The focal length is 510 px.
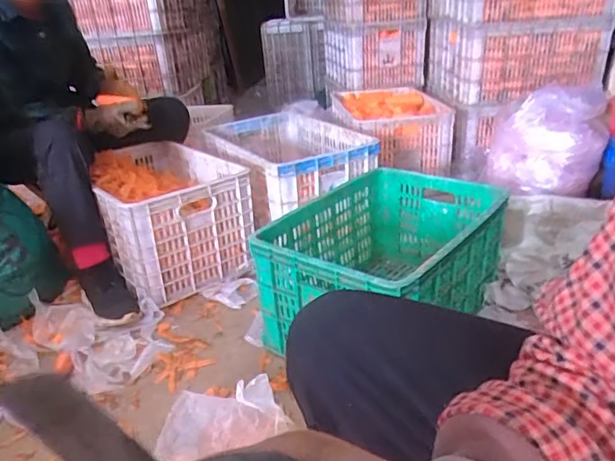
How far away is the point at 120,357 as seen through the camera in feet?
3.534

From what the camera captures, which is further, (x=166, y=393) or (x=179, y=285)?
(x=179, y=285)

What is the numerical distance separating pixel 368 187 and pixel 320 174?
0.160 metres

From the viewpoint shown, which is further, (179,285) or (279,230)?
(179,285)

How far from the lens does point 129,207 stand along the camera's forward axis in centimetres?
113.0

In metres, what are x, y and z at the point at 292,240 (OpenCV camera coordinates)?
(-0.033, 0.021, 1.093)

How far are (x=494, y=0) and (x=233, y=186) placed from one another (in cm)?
105.2

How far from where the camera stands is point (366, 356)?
44.4 centimetres

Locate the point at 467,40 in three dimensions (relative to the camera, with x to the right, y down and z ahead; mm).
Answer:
(536, -637, 1720)

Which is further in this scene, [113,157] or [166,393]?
[113,157]

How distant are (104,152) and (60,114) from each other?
200mm

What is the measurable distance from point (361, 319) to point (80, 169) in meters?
0.978

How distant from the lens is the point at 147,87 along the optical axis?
236.2 centimetres

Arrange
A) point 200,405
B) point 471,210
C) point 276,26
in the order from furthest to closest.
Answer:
1. point 276,26
2. point 471,210
3. point 200,405

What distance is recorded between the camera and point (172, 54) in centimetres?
237.0

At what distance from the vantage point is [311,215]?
3.693 ft

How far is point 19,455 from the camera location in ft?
2.843

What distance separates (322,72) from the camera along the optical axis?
2715mm

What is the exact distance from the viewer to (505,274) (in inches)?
48.55

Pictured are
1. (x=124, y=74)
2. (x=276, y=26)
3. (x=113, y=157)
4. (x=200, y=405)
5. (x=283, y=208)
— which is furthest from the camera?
(x=276, y=26)

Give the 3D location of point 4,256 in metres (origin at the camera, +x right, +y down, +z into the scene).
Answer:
(-0.664, 0.056, 1.122)

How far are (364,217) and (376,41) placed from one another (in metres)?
1.095

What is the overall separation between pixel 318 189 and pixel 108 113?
24.11 inches
